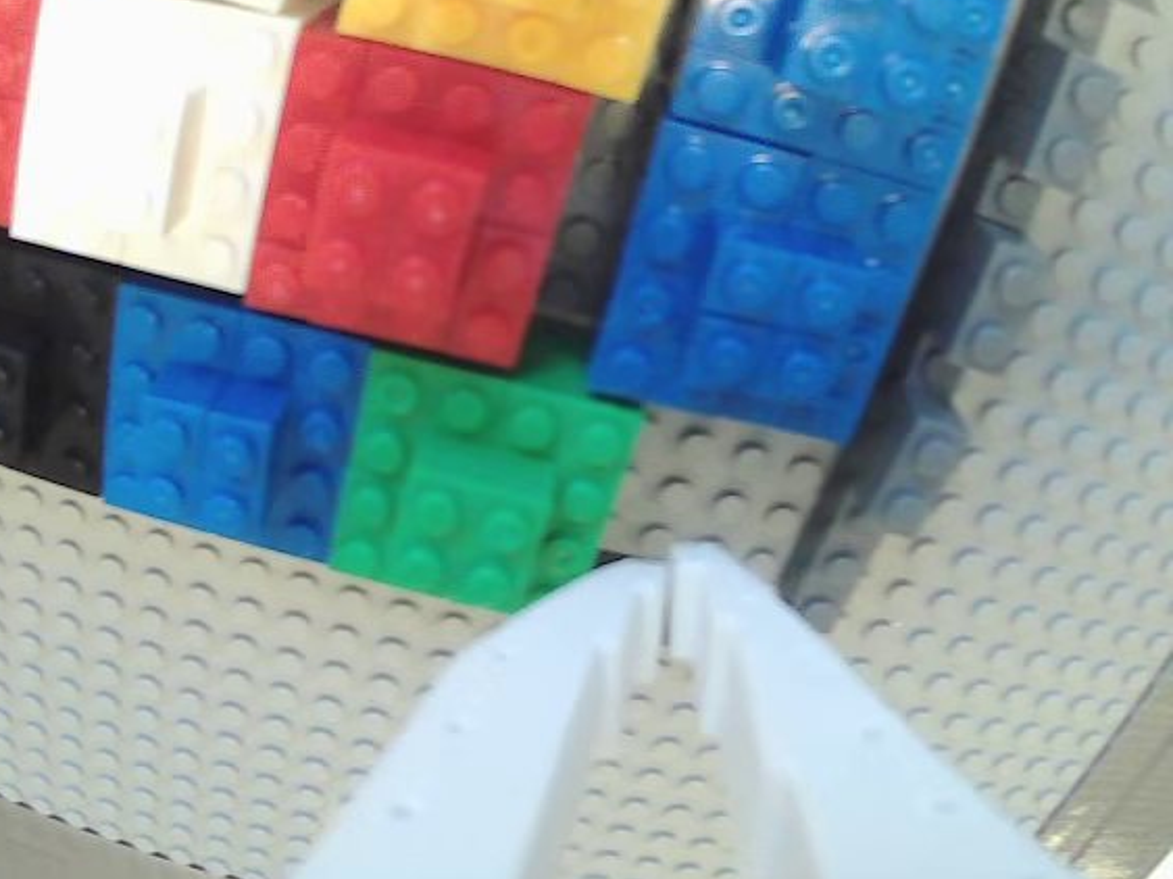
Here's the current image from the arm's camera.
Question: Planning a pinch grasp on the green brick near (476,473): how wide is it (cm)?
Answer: Best guess: 3.1 cm.

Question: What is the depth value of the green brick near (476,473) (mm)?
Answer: Approximately 122 mm.

